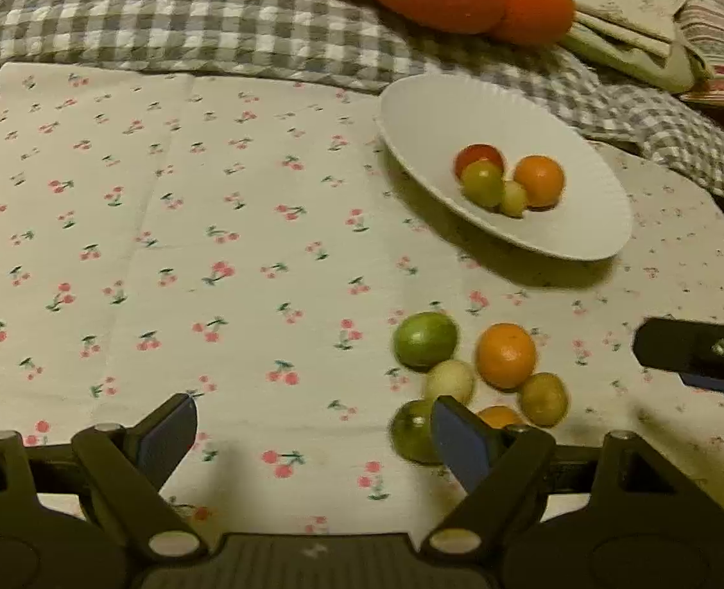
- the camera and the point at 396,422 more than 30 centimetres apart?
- No
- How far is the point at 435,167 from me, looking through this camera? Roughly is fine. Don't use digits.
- Thirty-three centimetres
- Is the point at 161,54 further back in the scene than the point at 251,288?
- Yes
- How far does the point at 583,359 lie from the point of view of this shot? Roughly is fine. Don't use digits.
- Twenty-eight centimetres
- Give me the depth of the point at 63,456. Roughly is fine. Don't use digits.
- Eight centimetres
